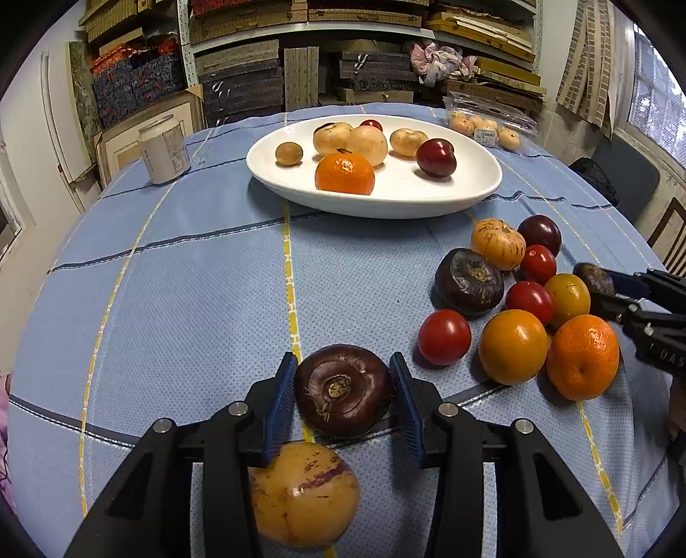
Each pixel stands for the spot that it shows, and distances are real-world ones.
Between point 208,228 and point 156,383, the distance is 0.139 metres.
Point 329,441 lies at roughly 0.106 metres from the camera.
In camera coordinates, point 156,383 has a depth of 0.118 metres.
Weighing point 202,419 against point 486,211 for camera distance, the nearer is point 202,419.
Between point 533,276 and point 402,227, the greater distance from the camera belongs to point 402,227.
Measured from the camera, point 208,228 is 0.204 metres away.
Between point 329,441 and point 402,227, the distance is 0.157 metres.
